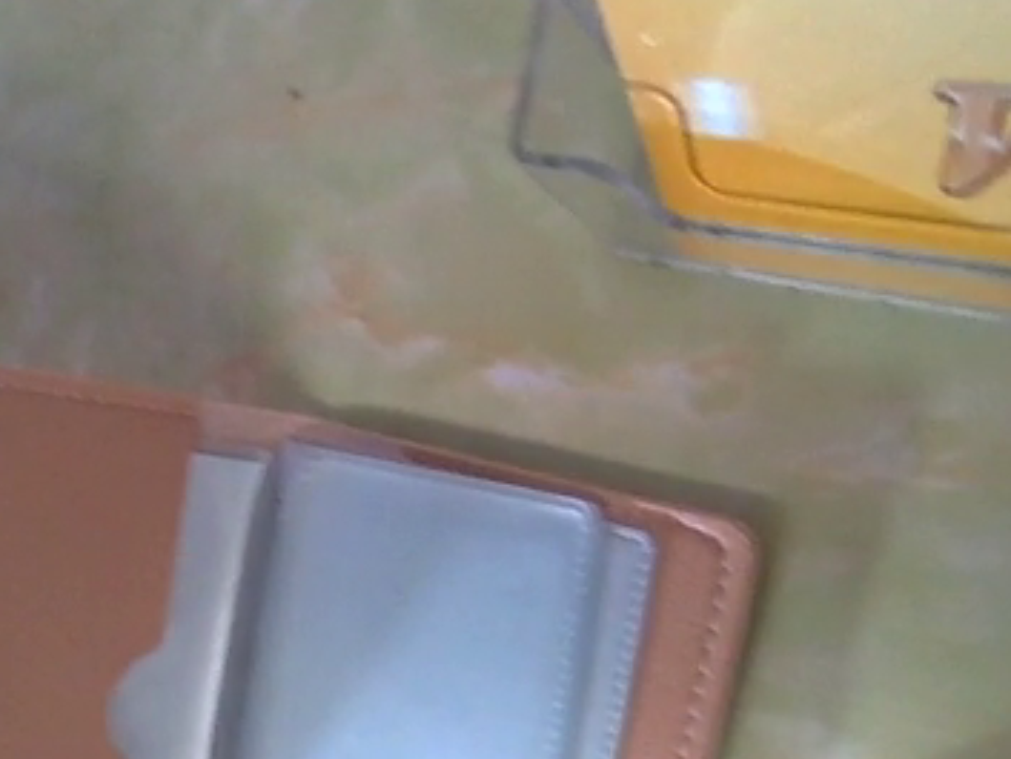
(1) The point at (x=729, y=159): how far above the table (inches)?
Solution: The point at (x=729, y=159) is 0.8 inches above the table.
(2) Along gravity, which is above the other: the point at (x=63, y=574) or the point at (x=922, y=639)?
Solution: The one that's higher is the point at (x=63, y=574).
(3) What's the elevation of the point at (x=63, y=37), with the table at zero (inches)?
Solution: The point at (x=63, y=37) is 0.0 inches above the table.
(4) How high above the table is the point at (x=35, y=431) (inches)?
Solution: The point at (x=35, y=431) is 1.7 inches above the table.
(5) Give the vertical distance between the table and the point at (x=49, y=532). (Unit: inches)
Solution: Relative to the table, the height of the point at (x=49, y=532) is 1.6 inches.
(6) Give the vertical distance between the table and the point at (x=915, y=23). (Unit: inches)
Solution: Measured up from the table, the point at (x=915, y=23) is at 1.5 inches.
